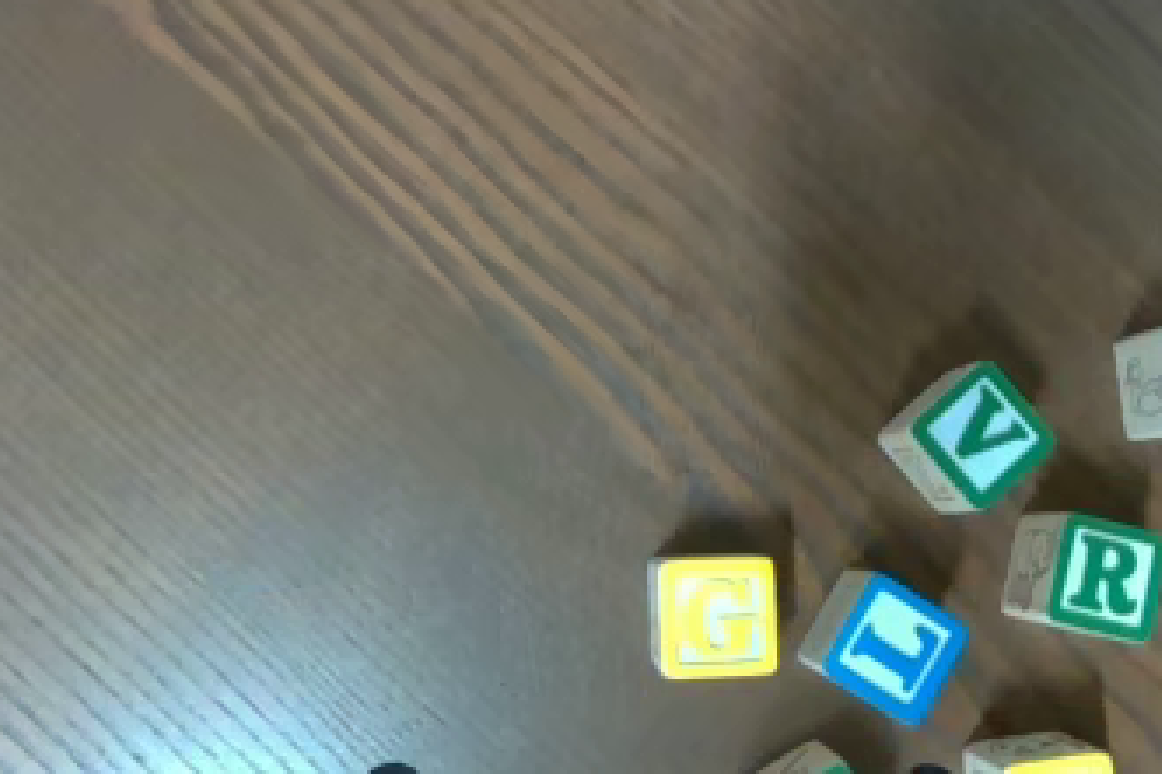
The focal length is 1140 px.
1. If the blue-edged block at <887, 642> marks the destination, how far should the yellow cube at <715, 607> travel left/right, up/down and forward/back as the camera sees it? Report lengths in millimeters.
Right 45 millimetres / down 10 millimetres / forward 3 millimetres.
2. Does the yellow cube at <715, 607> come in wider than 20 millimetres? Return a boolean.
True
